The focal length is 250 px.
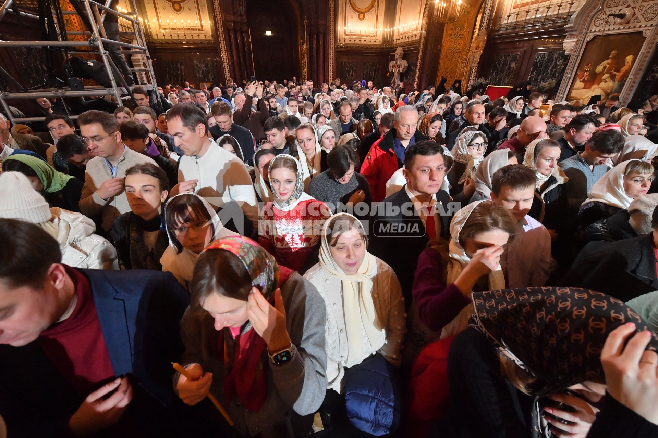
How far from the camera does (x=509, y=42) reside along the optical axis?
1048 centimetres

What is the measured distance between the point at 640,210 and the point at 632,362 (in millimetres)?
2019

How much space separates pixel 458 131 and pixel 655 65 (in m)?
7.14

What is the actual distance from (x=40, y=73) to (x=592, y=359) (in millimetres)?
10504

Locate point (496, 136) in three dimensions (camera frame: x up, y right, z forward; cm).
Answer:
(161, 325, 492)

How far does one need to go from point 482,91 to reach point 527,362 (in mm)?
13158

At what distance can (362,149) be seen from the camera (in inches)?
187

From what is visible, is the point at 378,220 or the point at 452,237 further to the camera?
the point at 378,220

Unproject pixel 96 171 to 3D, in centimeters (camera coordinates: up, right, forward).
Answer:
(47, -229, 249)

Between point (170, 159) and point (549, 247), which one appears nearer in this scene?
point (549, 247)

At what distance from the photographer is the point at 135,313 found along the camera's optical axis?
1.23 meters

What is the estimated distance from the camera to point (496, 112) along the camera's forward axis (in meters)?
4.76

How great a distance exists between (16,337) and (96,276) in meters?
0.31

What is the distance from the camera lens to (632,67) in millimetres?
7184

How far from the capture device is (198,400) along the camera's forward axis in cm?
125

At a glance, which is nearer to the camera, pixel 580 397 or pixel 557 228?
pixel 580 397

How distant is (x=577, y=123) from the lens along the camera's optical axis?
11.0ft

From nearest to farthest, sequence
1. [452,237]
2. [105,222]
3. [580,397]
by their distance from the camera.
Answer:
[580,397] → [452,237] → [105,222]

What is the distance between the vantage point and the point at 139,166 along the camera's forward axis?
1923mm

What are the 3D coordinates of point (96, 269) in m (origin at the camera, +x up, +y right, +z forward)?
(-0.24, -1.07, 1.17)

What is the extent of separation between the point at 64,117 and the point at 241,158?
2.51 meters

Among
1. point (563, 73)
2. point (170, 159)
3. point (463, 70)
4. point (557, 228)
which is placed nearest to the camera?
point (557, 228)

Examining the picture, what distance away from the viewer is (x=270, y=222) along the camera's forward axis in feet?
8.32
